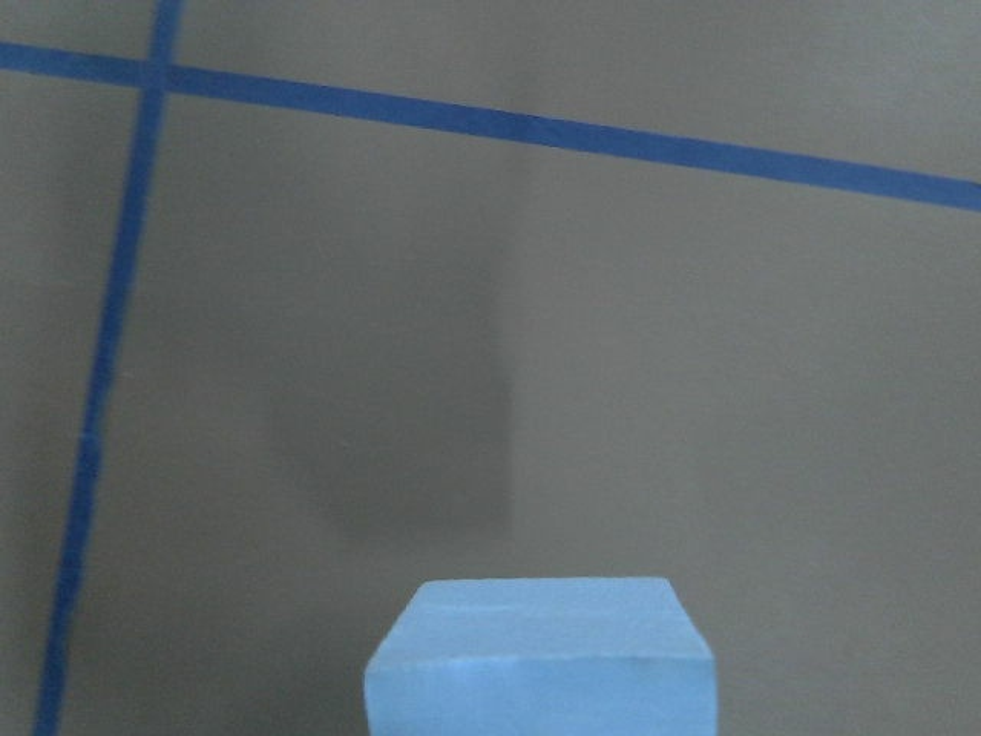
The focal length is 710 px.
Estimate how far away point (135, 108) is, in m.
0.264
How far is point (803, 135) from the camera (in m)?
0.251
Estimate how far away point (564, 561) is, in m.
0.264
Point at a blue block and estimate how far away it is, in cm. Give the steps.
Position in the image: (549, 655)
Edge pixels: (373, 657), (711, 657)
Size in the image = 711 - 373 = 338 px
Actual size: about 6.2 cm
Depth = focal length * actual size / size in the image = 710 * 6.2 / 338 = 13.0 cm
